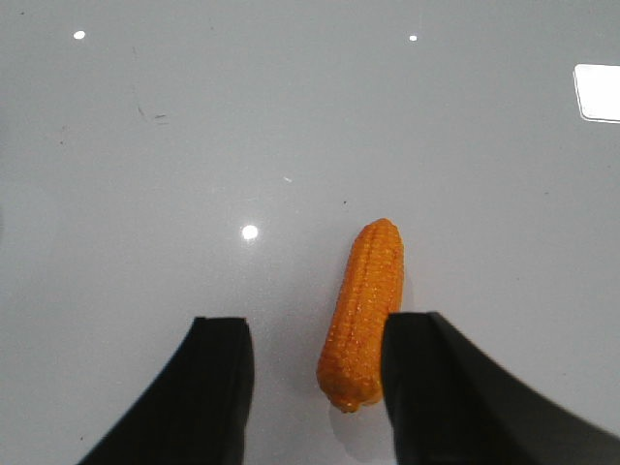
- Could you estimate how far pixel (113, 342) is from the camera? (in inches)
= 13
- dist pixel (206, 123) to pixel (452, 321)? (in inches)
= 11
- What's the range from the camera to pixel (206, 123)? (in inches)
= 18
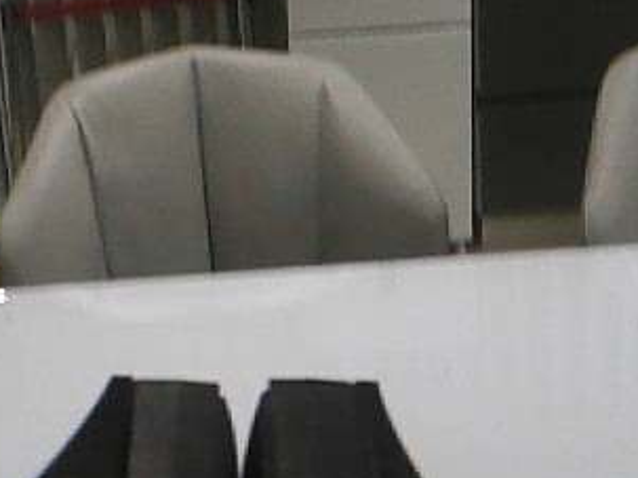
- Could you estimate how far pixel (186, 270) is from the camera? (in inches)
= 45
- dist pixel (601, 270) to pixel (186, 270)? (in inches)
= 18
- What's the range from the camera to pixel (434, 464)? (in inches)
= 23
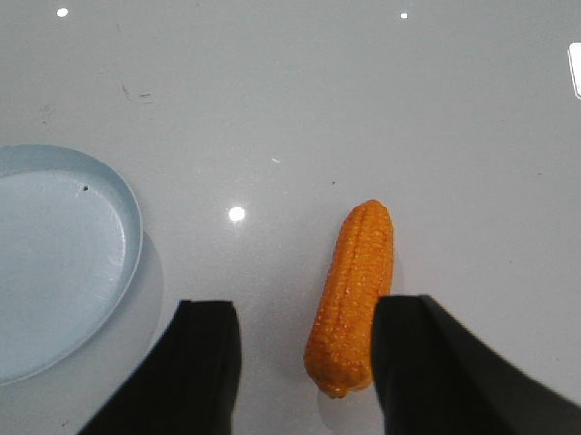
- Could you estimate how far pixel (255, 419) is from the camera? (in inches)
= 12
- dist pixel (255, 419) to pixel (201, 41)? (in inches)
= 14
- What's the range from the camera to pixel (164, 383)? (in inches)
= 3
